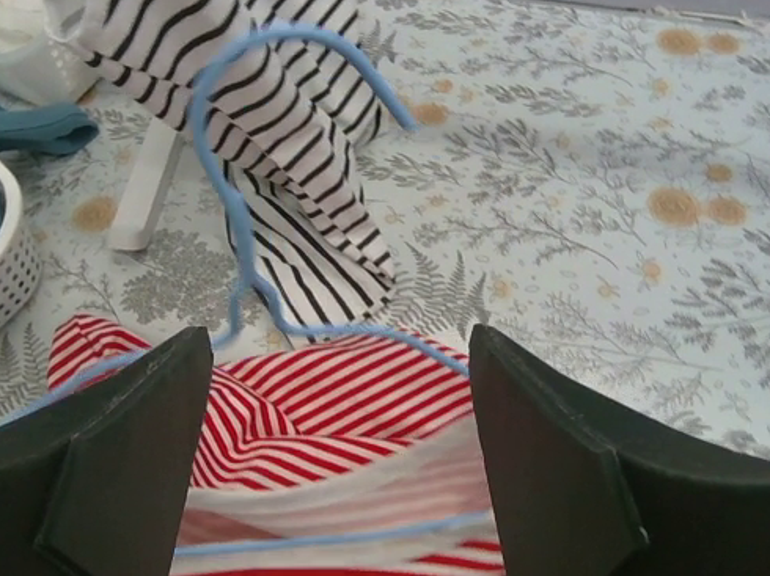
Along the gripper's pointing direction, the striped fabric located at (300, 421) lies ahead of the fingertips by 99 mm.
To line up with the striped fabric located at (300, 421), the gripper must shift left.
